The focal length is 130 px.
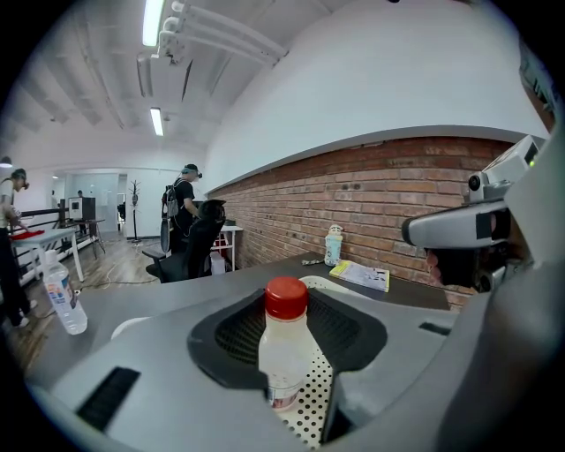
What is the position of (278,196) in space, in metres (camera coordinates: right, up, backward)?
(-0.049, 0.257, -1.211)

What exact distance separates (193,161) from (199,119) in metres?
1.587

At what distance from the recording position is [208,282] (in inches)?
18.20

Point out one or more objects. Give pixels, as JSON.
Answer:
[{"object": "bottle", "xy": [285, 340]}]

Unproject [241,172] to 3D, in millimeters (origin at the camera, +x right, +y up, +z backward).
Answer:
(-521, 637, -1541)

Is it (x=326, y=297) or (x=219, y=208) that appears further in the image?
(x=219, y=208)

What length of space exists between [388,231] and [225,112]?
358.6cm

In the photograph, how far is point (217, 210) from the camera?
1.077 meters

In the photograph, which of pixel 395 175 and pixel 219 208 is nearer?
pixel 395 175

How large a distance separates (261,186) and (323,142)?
87.8 centimetres

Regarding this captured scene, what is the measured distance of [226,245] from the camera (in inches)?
66.54

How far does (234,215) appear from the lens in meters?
2.080

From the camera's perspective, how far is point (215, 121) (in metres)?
2.615

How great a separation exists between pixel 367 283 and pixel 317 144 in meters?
0.783

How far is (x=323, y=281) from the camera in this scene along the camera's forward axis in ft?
0.874

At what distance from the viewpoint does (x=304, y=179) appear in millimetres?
977

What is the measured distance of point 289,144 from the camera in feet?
2.950

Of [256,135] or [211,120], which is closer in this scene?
[256,135]
